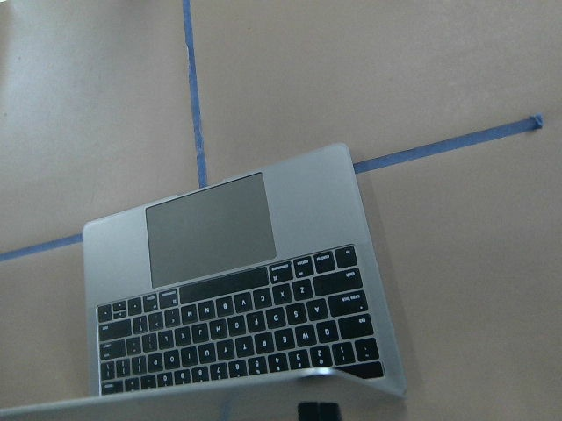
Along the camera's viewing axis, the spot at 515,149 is 13 inches out.
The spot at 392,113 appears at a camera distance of 14 inches.
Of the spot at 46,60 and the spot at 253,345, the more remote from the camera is the spot at 46,60.
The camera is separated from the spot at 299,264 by 14 inches.
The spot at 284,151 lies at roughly 16 inches from the camera.
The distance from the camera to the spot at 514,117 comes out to 13 inches.
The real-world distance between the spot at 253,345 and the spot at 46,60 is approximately 19 inches.
